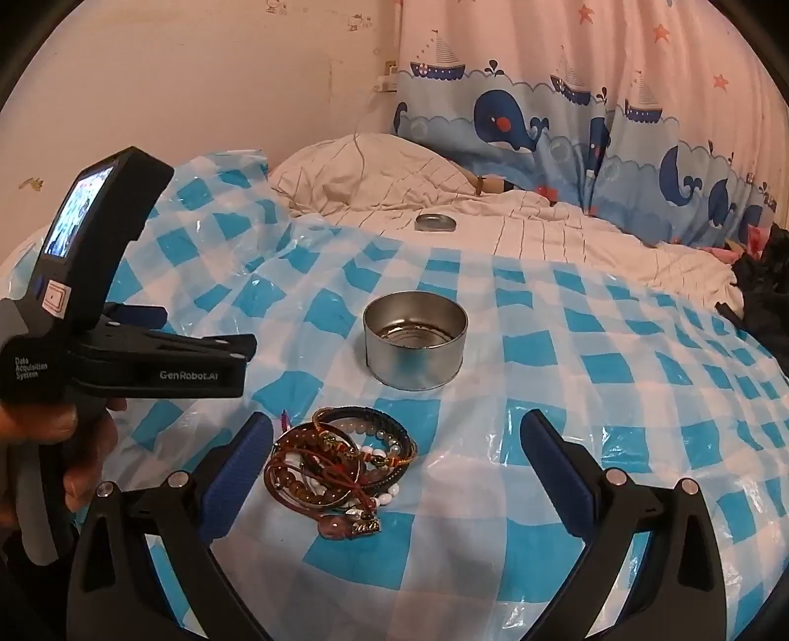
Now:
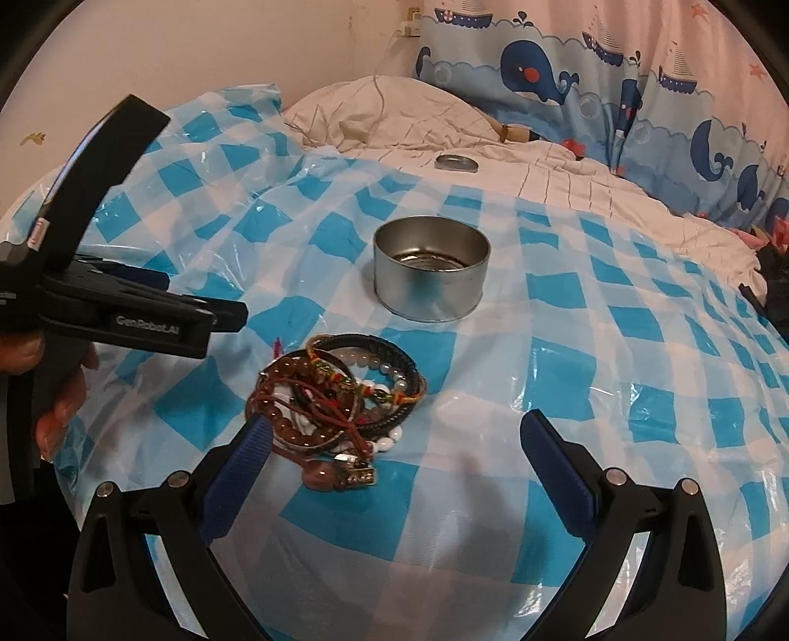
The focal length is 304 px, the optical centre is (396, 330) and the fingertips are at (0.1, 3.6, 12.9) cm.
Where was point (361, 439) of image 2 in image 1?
[366, 496]
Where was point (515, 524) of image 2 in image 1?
[497, 555]
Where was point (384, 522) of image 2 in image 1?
[389, 561]
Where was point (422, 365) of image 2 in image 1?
[412, 431]
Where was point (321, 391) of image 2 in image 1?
[328, 458]
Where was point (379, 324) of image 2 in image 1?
[372, 394]
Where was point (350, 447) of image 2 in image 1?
[357, 503]
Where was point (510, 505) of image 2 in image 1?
[492, 540]
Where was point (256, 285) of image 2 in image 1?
[257, 358]
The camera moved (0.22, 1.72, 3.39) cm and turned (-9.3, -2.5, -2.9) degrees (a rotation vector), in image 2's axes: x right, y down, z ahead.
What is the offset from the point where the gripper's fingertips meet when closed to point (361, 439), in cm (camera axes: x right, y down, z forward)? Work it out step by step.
Match in image 1: (366, 496)
Lens distortion: too large to triangulate
Depth by eye ≈ 13.8 cm
Right of the camera ≈ -1.7 cm
Down from the camera ≈ 5.2 cm
Offset = (right, down, depth) - fingertips = (-1.7, 5.2, 13.8) - (0.1, 3.6, 12.9) = (-1.8, 1.6, 0.9) cm
Between the fingers? maybe
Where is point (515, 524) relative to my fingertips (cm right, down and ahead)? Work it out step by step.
Match in image 1: (497, 555)
Lens distortion: too large to triangulate
Depth by eye ≈ 11.1 cm
Right of the camera ≈ 5.4 cm
Down from the camera ≈ 8.9 cm
Offset = (right, down, depth) - fingertips = (5.4, 8.9, 11.1) - (0.1, 3.6, 12.9) = (5.3, 5.3, -1.8) cm
Between the fingers? no
